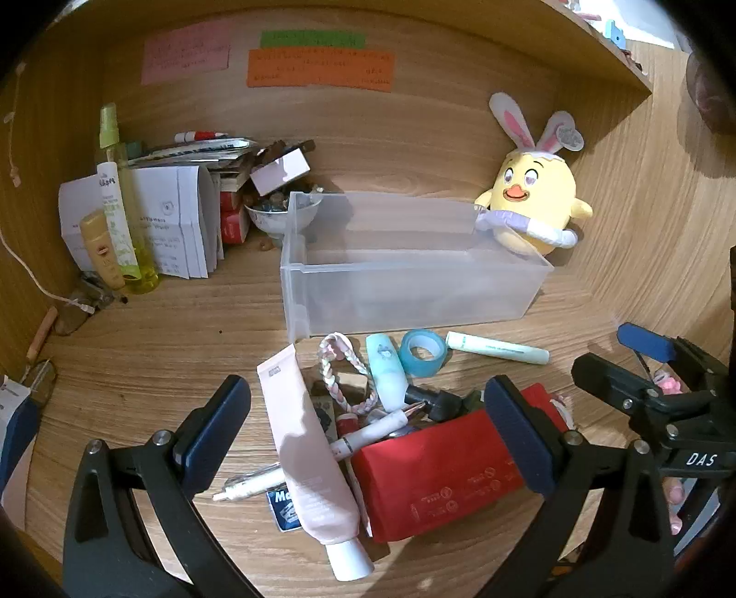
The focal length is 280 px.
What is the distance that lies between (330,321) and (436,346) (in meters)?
0.091

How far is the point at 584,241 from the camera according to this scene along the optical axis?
363 mm

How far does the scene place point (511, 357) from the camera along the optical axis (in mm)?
233

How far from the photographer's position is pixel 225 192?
0.286 m

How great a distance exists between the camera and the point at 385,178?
16.65 inches

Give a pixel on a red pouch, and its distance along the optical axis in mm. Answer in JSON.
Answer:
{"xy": [442, 479], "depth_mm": 119}

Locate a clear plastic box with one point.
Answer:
(405, 276)

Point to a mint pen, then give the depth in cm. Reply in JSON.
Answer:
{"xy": [497, 347], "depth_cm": 23.5}

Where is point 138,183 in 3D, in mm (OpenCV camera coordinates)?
(-241, -120, 204)

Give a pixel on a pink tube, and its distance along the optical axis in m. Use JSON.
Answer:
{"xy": [308, 456], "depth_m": 0.133}

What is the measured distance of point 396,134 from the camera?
1.246ft

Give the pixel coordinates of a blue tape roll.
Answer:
[423,352]

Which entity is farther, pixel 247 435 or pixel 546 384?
pixel 546 384

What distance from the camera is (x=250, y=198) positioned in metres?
0.327

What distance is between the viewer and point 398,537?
0.334 feet

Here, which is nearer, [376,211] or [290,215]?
[290,215]

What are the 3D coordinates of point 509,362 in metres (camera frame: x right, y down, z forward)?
(0.133, 0.061, 0.238)

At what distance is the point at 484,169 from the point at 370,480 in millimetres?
495

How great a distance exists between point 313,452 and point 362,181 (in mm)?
391

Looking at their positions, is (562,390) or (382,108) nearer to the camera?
(562,390)

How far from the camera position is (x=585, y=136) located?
30.9 cm

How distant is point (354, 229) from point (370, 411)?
0.233 m

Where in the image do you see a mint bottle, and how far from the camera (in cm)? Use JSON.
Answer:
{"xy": [387, 373], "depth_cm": 20.4}
